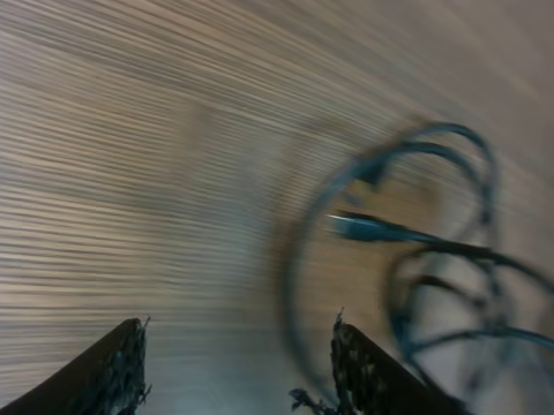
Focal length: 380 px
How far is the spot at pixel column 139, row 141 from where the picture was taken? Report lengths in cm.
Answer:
~15.0 cm
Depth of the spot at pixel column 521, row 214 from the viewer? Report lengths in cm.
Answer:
~37.3 cm
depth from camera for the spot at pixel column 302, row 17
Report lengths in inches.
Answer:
~7.4 in
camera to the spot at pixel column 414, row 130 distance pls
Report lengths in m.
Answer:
~0.257 m
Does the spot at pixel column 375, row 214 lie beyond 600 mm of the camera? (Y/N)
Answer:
N
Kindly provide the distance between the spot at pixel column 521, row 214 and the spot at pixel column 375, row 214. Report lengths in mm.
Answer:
~209 mm
